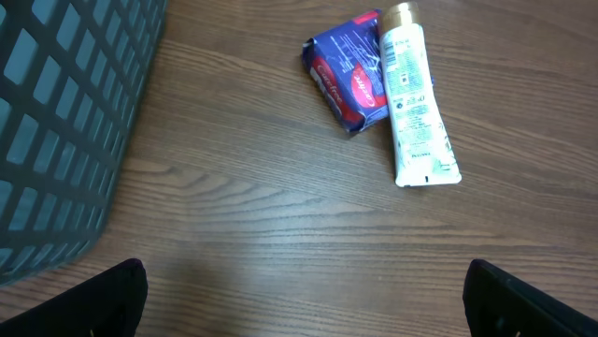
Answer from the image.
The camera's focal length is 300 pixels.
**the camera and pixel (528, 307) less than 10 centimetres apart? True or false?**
true

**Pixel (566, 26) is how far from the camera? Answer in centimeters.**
52.1 centimetres

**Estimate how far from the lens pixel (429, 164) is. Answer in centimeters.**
35.7 centimetres

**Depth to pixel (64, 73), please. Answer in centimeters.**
19.2 centimetres

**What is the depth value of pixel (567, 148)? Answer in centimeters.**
45.9 centimetres

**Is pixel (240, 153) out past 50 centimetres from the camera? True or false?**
false

